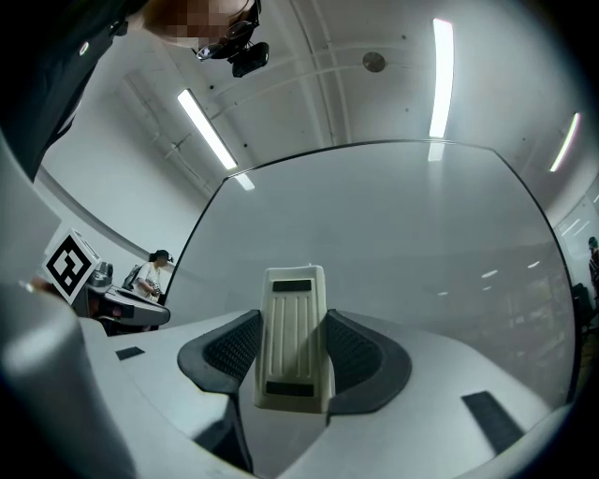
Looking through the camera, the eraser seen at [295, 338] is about 3.3 inches away.
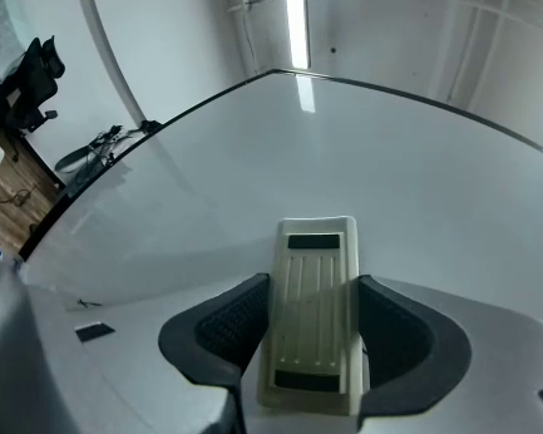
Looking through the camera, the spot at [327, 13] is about 47.4 inches away.
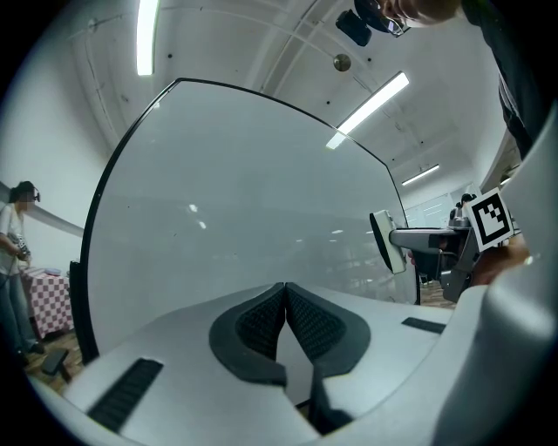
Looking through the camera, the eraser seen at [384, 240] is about 7.2 inches away.
